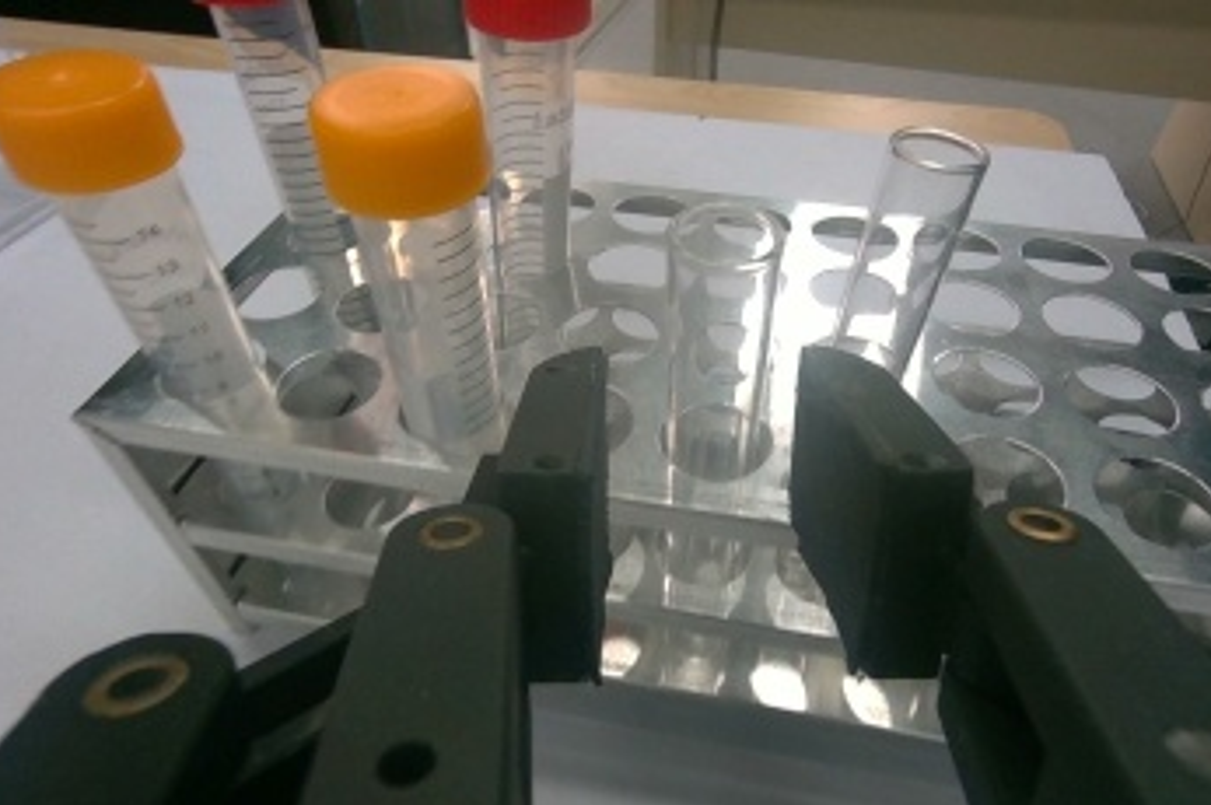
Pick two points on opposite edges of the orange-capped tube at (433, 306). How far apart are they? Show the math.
Real size ≈ 6.0 cm
Endpoints: (385, 67), (464, 461)
Size in the image = sqrt((464 - 385)^2 + (461 - 67)^2) = 402 px
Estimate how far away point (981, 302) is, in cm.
16.1
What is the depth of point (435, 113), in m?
0.089
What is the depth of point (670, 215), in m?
0.183
